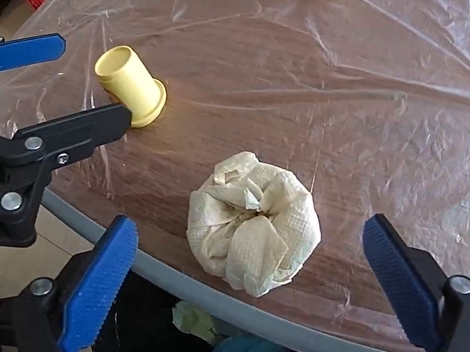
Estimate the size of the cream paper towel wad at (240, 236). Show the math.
Real size ~ 5.2 cm
Edges: (210, 273), (293, 174)
Size in the image = sqrt((293 - 210)**2 + (273 - 174)**2) = 129 px
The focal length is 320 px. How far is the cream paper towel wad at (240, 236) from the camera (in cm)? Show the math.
Depth = focal length * real size / size in the image = 320 * 5.2 / 129 = 12.9 cm
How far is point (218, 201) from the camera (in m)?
0.130
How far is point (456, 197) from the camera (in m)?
0.131
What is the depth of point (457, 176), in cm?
13.6
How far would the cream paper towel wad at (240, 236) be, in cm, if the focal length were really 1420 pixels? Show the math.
Depth = focal length * real size / size in the image = 1420 * 5.2 / 129 = 57.2 cm
